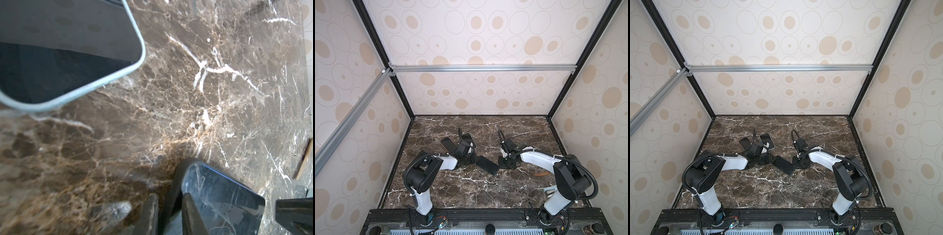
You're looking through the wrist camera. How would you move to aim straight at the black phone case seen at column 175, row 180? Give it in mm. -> 5mm right, 6mm up
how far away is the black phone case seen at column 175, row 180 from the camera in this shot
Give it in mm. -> 102mm
